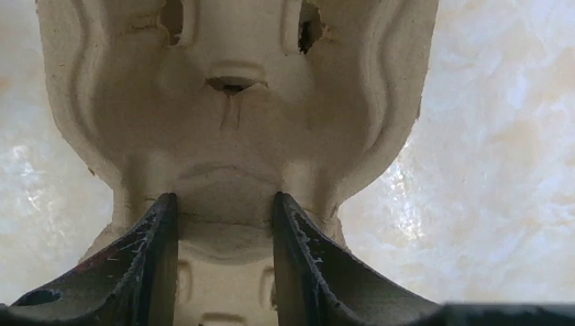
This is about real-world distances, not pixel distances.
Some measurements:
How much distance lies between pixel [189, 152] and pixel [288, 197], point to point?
3.4 cm
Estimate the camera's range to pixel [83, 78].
12.8 cm
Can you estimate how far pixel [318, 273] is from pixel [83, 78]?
8.7 cm
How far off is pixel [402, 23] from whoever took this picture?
12.6 cm
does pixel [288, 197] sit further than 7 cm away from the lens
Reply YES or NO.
YES
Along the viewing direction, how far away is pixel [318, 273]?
8.7 cm
